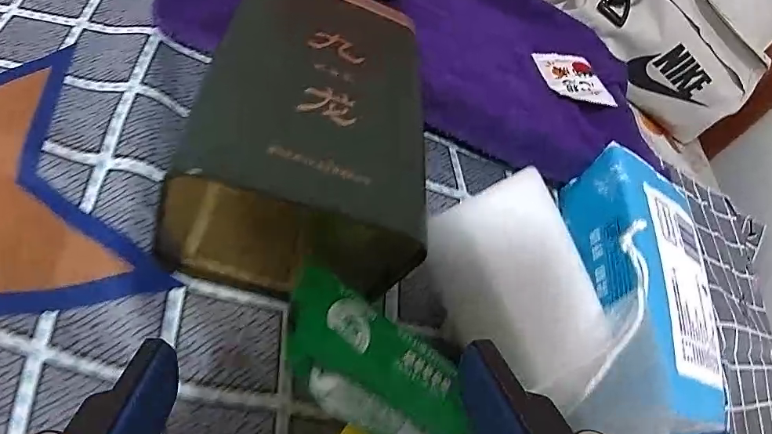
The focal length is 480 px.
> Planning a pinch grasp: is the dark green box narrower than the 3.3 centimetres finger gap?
no
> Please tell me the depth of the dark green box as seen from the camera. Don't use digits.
thirteen centimetres
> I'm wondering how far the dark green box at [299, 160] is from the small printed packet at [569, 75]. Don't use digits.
thirty-three centimetres
